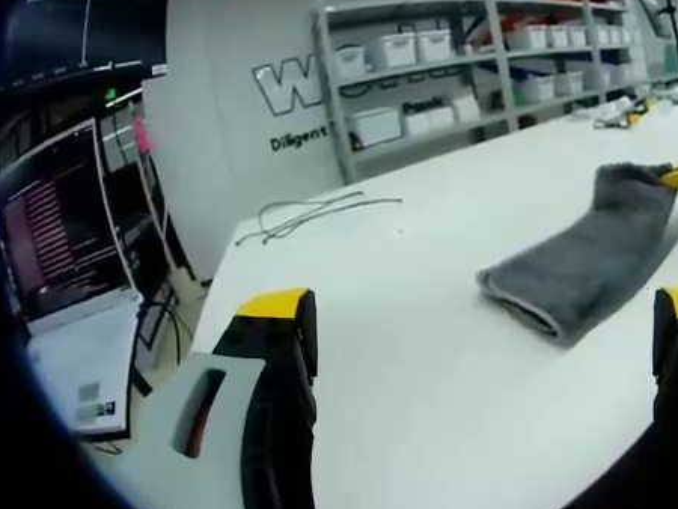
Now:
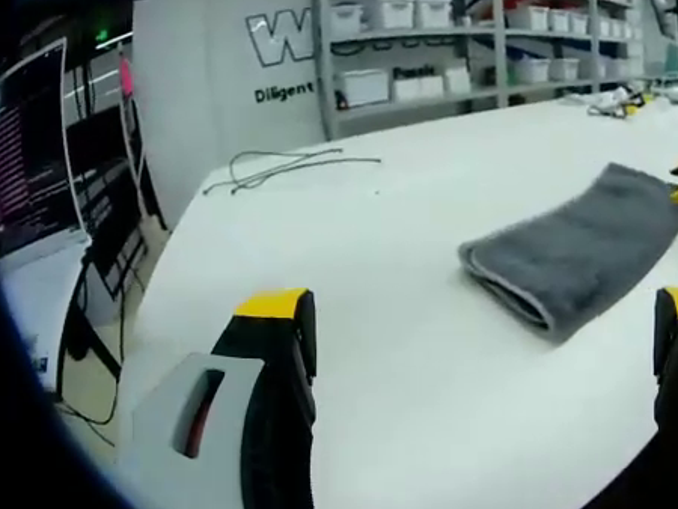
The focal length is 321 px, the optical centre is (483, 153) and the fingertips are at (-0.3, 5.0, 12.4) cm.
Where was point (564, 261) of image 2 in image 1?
[569, 275]
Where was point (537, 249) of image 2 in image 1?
[546, 268]
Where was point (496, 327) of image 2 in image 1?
[512, 341]
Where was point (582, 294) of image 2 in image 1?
[583, 303]
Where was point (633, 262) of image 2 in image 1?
[634, 268]
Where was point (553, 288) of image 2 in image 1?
[559, 300]
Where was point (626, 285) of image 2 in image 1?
[627, 290]
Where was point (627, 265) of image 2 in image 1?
[629, 271]
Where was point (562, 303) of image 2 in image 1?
[567, 313]
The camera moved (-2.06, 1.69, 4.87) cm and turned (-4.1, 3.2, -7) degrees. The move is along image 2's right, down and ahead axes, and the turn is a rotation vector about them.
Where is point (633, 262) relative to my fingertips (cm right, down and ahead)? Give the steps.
Match in image 1: (634, 268)
Lens distortion: large, but it has little effect on this depth
Corrected for the turn = (634, 268) rotated by (4.1, -3.2, 7) degrees = (596, 256)
Disparity in x = 596 - 633 = -37 px
Pixels from centre = 596 - 483 = 113 px
Depth = (focal length * move right - pixels from centre * move ahead) / disparity = (321 * (-2.06) - 113 * 4.87) / (-37) = (-661.26 - 550.31) / (-37) = -1211.57 / (-37) = 32.7 cm
Right of the camera ~ 17.4 cm
Down from the camera ~ 12.6 cm
Offset = (right, down, depth) - fingertips = (17.4, 12.6, 32.7) - (-0.3, 5.0, 12.4) = (17.7, 7.6, 20.3) cm
Between the fingers? no
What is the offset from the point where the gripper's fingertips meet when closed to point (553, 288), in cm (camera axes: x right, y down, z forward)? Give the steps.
Match in image 1: (559, 300)
Lens distortion: large, but it has little effect on this depth
Corrected for the turn = (559, 300) rotated by (4.1, -3.2, 7) degrees = (522, 278)
Disparity in x = 522 - 553 = -31 px
Pixels from centre = 522 - 483 = 39 px
Depth = (focal length * move right - pixels from centre * move ahead) / disparity = (321 * (-2.06) - 39 * 4.87) / (-31) = (-661.26 - 189.93) / (-31) = -851.19 / (-31) = 27.5 cm
Right of the camera ~ 6.5 cm
Down from the camera ~ 12.5 cm
Offset = (right, down, depth) - fingertips = (6.5, 12.5, 27.5) - (-0.3, 5.0, 12.4) = (6.8, 7.5, 15.1) cm
Between the fingers? no
